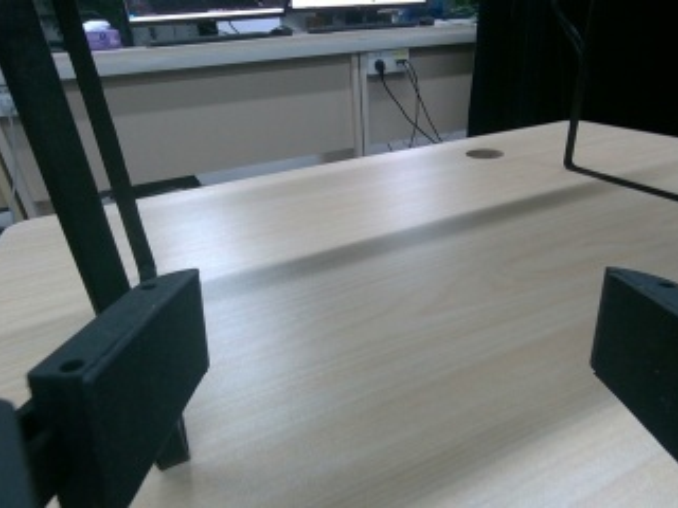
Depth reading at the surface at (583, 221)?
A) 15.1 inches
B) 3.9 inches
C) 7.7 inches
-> A
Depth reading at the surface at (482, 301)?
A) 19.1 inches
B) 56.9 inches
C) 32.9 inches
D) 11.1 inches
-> D
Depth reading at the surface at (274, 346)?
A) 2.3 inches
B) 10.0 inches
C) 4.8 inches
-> B
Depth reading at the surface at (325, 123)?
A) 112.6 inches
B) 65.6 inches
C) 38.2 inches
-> B
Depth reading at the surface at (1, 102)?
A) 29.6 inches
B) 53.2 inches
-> B
